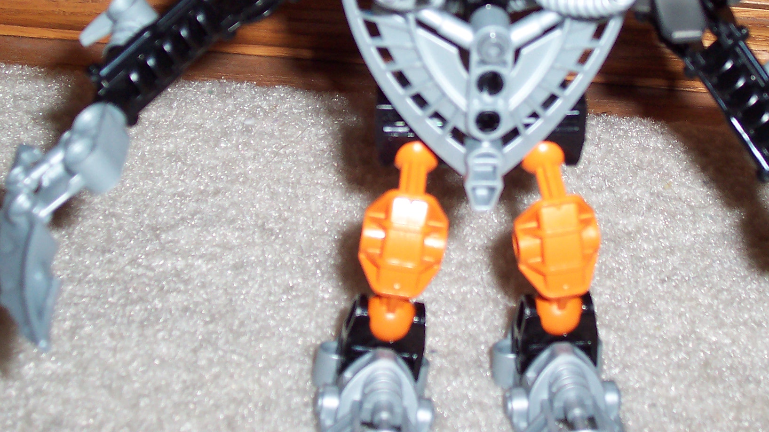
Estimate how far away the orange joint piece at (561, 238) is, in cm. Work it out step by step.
Endpoints: (530, 152), (578, 322)
Actual span ≈ 4.0 cm
Span in the image = √((578 − 530)² + (322 − 152)²) = 177 px
Focal length ≈ 1570 px
Depth = focal length × actual span / span in the image = 1570 × 4.0 / 177 = 35.5 cm
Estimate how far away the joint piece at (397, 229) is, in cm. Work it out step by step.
Endpoints: (419, 141), (385, 341)
Actual span ≈ 4.6 cm
Span in the image = √((419 − 385)² + (341 − 141)²) = 203 px
Depth = focal length × actual span / span in the image = 1570 × 4.6 / 203 = 35.6 cm
